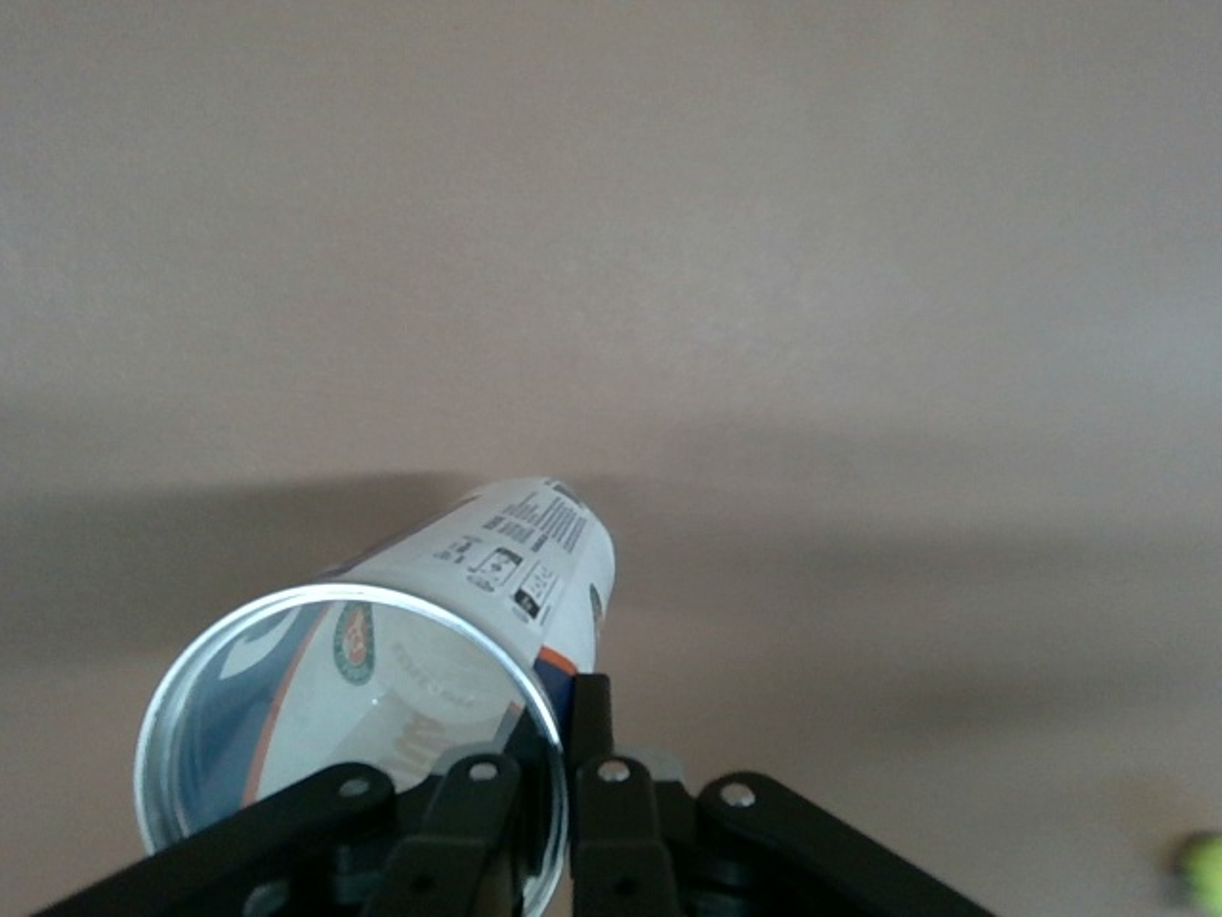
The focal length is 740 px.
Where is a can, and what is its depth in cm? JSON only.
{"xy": [413, 654], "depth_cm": 21.3}
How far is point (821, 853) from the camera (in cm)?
9.7
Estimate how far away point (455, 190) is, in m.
0.366
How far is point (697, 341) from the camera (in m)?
0.415
